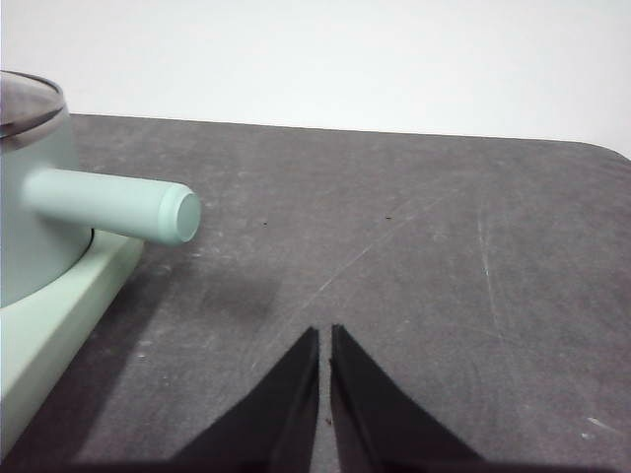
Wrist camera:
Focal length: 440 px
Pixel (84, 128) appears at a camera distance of 0.648 meters.
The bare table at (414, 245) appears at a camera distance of 0.419 meters.
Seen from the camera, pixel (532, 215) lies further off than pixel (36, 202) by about 0.257 meters.
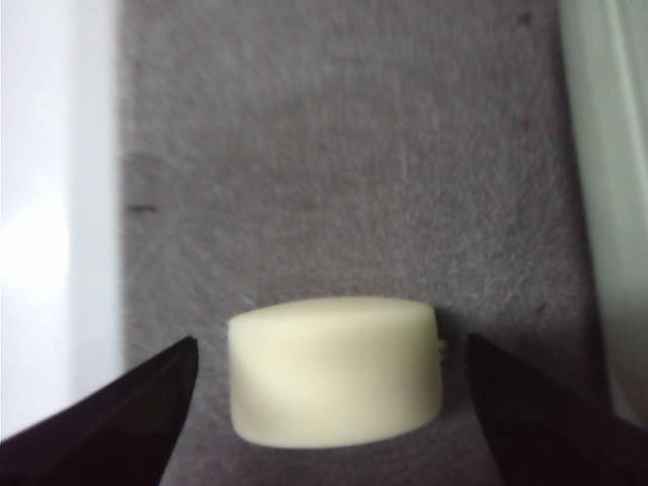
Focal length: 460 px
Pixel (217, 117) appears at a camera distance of 0.165 meters.
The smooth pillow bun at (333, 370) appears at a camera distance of 0.114 meters.
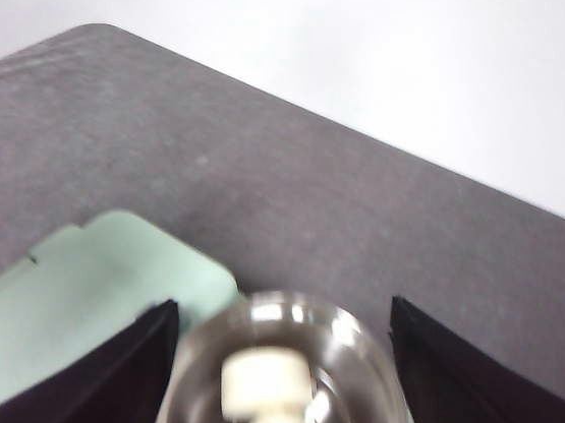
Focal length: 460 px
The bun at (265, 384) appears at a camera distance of 0.301 meters.
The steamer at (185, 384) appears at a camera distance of 0.301 meters.
